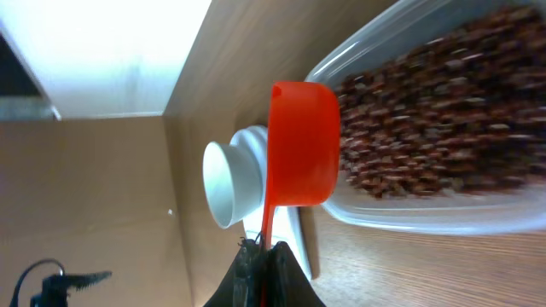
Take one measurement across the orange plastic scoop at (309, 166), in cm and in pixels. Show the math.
Physical size ~ 2.6 cm
Endpoints: (267, 164), (338, 168)
Apparent size = sqrt((338 - 267)**2 + (168 - 164)**2) = 71 px
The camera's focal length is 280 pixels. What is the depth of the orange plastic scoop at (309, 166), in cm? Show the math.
Depth = focal length * physical size / apparent size = 280 * 2.6 / 71 = 10.3 cm
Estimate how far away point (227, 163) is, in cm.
34.2
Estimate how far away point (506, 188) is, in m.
0.132
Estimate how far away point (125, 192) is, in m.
1.072
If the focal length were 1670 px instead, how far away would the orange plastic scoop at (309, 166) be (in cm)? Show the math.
Depth = focal length * physical size / apparent size = 1670 * 2.6 / 71 = 61.2 cm
